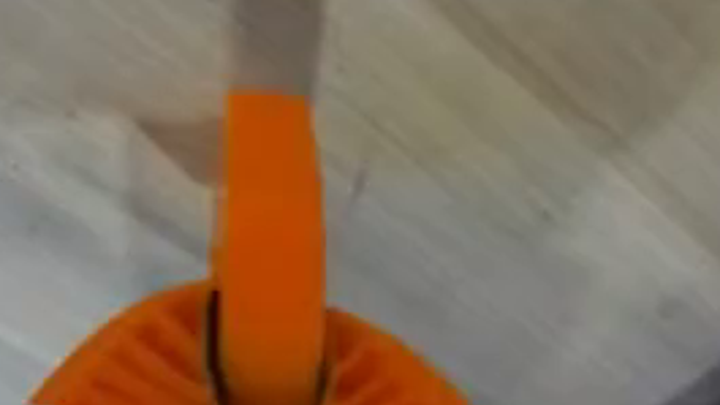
Operator: is pixel [694, 25] nearer to camera compared to pixel [634, 346]
Robot: Yep.
Operator: Which is farther from the spot the photo was taken from, pixel [406, 93] or pixel [471, 373]? Tell me briefly.
Robot: Probably pixel [471, 373].
Operator: Tell me which of pixel [389, 286] and pixel [33, 12] is more distant from the lens. Tell me briefly.
Robot: Pixel [389, 286] is farther.
Operator: depth from camera for pixel [444, 256]
Round it. Tell me briefly.
Robot: Somewhere near 28 cm.
